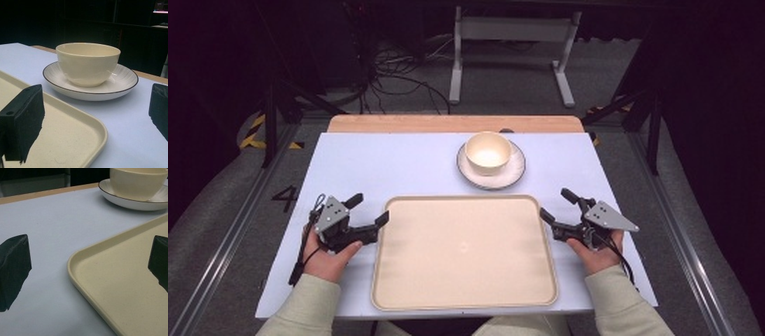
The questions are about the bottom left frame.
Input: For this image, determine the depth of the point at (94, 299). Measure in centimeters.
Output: 14.8 cm
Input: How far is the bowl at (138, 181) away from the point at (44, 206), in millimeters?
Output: 191 mm
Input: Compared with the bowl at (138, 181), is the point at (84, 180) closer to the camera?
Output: No
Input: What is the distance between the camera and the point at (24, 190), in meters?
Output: 1.597 m
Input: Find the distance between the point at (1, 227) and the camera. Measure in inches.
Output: 9.5 in
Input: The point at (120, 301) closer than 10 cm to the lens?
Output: No
